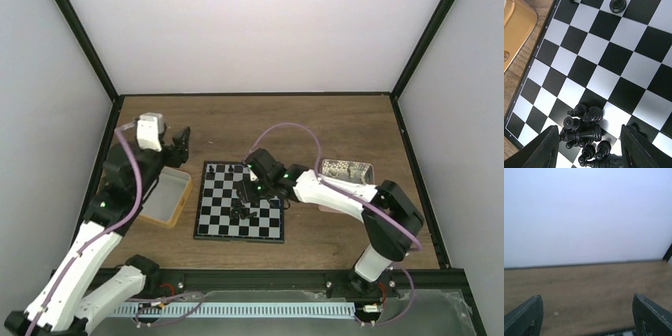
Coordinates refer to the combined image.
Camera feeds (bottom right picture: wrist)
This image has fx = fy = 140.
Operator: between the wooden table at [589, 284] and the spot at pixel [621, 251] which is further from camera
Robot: the spot at pixel [621, 251]
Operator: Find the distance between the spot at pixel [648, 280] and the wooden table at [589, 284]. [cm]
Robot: 31.0 cm
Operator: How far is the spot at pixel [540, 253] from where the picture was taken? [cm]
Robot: 62.1 cm
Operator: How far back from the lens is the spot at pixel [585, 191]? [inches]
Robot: 20.8 in
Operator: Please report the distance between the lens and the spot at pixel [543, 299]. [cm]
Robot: 49.2 cm
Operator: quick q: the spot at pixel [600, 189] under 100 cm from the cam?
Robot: yes
